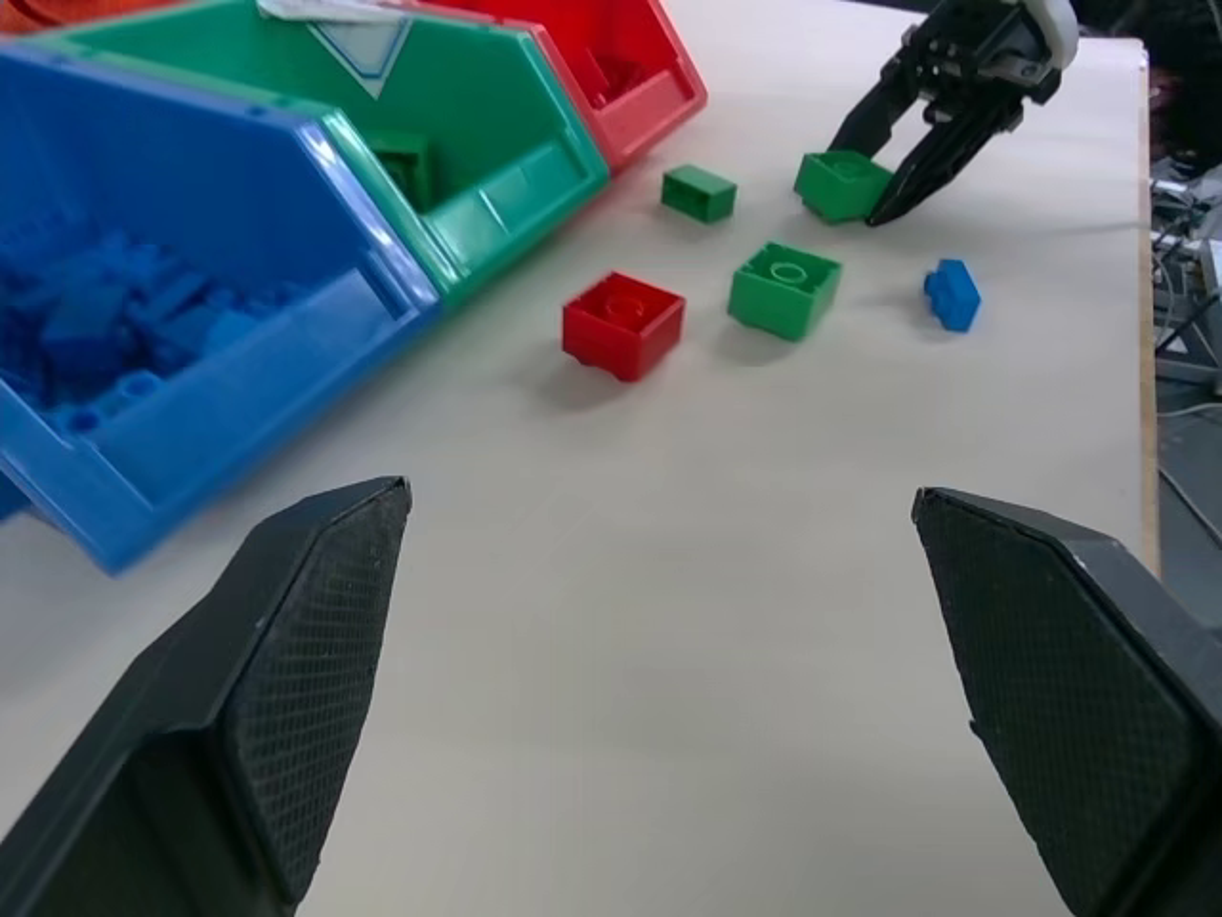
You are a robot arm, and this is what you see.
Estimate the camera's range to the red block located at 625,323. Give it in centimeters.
24.5 cm
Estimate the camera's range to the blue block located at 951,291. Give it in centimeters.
27.7 cm
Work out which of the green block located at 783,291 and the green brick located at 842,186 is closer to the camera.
the green block
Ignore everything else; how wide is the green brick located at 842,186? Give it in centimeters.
4.0 cm
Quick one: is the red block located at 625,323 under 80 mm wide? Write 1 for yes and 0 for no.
1
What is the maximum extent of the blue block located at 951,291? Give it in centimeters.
2.6 cm
